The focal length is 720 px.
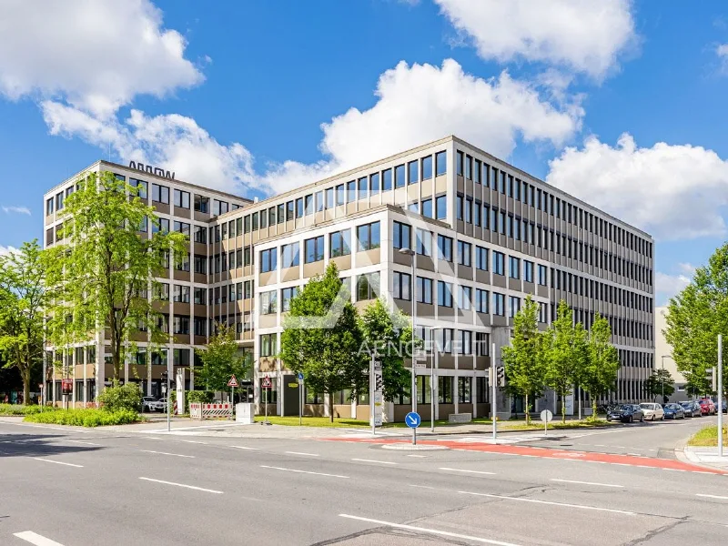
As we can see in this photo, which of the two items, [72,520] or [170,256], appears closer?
[72,520]

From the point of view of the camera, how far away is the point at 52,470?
767 inches

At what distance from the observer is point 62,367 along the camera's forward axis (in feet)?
228

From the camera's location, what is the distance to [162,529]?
11.2 meters

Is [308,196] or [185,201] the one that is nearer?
[308,196]

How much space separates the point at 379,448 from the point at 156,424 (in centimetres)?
2076

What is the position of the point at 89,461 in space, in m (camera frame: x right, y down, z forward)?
(-8.26, 5.68, 21.77)

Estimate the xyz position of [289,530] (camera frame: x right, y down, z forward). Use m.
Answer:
(-1.14, 3.96, 11.13)

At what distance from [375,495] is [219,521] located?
409cm

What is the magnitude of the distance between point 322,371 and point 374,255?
944 centimetres

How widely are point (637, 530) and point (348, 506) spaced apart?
5.02m

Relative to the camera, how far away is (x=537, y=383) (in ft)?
152

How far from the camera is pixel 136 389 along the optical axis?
1891 inches

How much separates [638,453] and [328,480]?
601 inches

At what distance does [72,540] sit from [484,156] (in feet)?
168

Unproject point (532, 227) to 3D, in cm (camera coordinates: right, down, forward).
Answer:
(1540, -419, 6594)

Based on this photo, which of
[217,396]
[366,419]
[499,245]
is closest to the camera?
[366,419]

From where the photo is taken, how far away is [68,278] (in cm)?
4966

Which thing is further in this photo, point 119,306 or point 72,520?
point 119,306

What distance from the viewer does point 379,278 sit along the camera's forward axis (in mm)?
48031

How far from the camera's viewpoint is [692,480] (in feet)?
61.5

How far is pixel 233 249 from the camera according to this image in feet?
245

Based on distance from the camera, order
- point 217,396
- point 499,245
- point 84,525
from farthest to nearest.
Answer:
point 217,396
point 499,245
point 84,525
